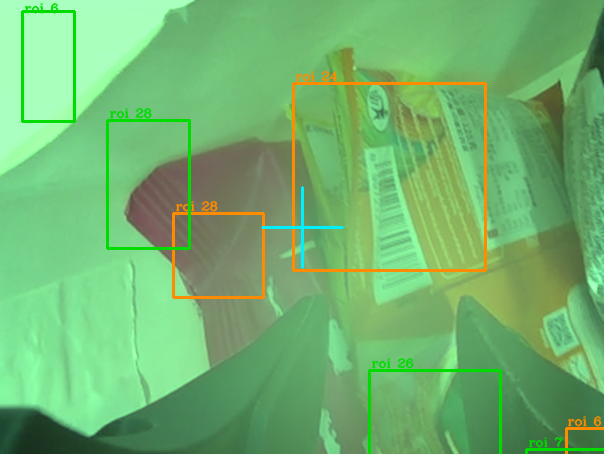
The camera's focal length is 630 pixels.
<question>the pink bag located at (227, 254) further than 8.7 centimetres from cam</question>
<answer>Yes.</answer>
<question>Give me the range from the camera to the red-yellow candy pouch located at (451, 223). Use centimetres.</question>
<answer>17.3 centimetres.</answer>
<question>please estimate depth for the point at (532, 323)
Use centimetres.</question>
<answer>18.4 centimetres.</answer>
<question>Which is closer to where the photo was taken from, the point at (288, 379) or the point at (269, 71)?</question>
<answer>The point at (288, 379).</answer>
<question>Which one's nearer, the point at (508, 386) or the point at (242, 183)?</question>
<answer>The point at (508, 386).</answer>
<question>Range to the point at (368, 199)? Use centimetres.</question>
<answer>15.7 centimetres.</answer>
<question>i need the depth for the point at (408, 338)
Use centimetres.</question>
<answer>15.8 centimetres.</answer>
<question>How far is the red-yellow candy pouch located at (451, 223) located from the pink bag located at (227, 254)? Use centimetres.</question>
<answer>6.2 centimetres.</answer>
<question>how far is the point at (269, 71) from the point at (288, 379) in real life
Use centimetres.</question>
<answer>7.8 centimetres.</answer>
